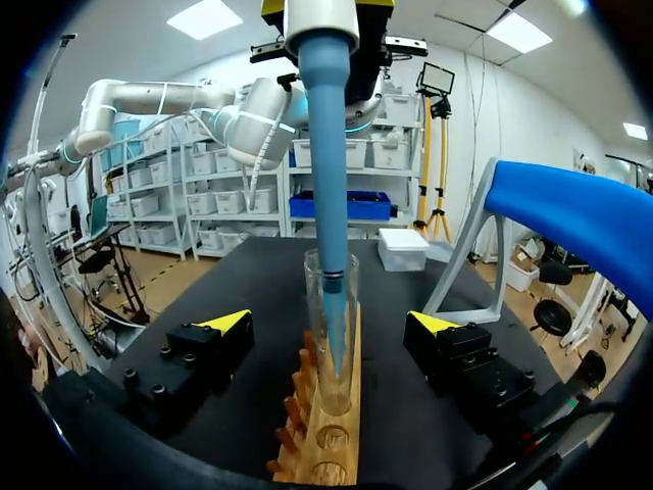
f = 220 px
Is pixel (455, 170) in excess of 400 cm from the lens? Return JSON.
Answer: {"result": false}
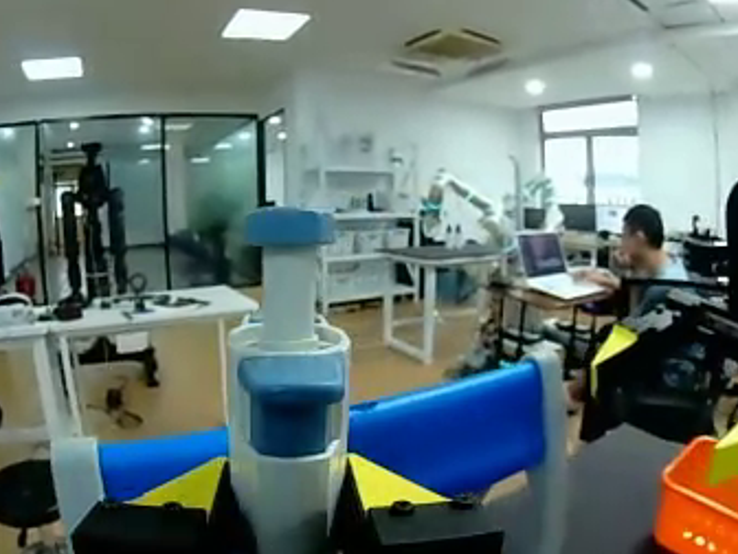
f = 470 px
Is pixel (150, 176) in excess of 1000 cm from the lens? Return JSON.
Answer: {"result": false}
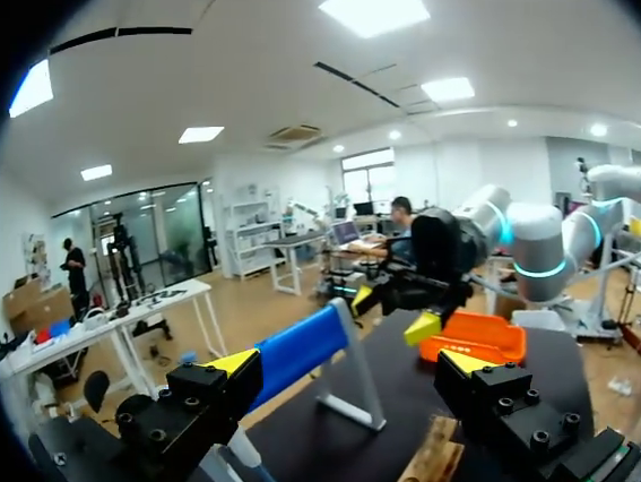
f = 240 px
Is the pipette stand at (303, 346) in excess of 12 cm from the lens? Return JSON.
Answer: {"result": true}
